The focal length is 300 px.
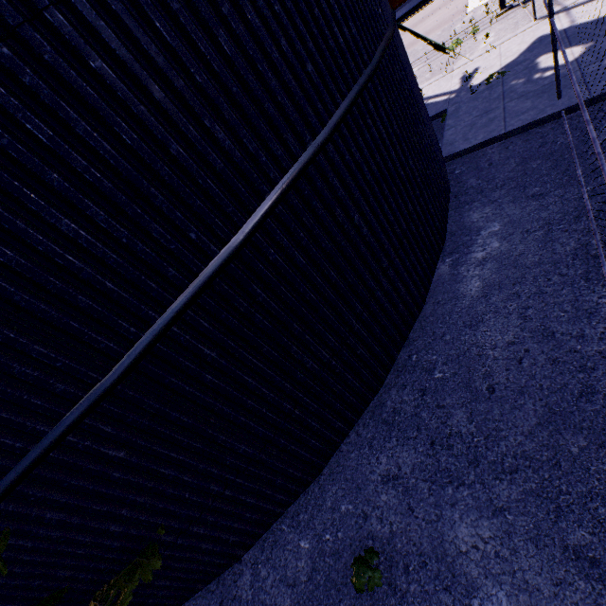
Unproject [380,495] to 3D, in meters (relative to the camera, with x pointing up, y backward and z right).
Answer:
(-2.22, -3.49, 0.89)

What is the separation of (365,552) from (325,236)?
11.0 feet

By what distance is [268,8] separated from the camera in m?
2.60

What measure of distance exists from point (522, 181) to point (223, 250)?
5.37 metres

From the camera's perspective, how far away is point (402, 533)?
3.15 m

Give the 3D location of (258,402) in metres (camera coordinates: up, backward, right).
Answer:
(-1.06, -3.22, -0.48)

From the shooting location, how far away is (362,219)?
3631mm

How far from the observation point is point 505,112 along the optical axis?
21.2ft

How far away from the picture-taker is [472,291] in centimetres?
444

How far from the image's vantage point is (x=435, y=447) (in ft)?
11.4

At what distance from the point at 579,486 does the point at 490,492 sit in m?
0.71

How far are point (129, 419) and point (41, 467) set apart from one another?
2.30 feet

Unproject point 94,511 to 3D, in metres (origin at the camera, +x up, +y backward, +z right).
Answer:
(-1.92, -2.78, -1.92)

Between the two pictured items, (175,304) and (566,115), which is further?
(566,115)

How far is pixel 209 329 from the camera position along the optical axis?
8.96 feet

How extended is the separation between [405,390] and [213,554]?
3.15 meters

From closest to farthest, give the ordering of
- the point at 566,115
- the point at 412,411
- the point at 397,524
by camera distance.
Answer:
the point at 397,524 < the point at 412,411 < the point at 566,115

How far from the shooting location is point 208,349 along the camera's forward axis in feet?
9.11

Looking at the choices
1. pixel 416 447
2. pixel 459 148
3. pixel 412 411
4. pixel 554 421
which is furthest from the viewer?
pixel 459 148

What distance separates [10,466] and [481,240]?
243 inches

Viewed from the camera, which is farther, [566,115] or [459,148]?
[459,148]

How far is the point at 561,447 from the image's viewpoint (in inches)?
112

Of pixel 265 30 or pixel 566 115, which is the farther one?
pixel 566 115
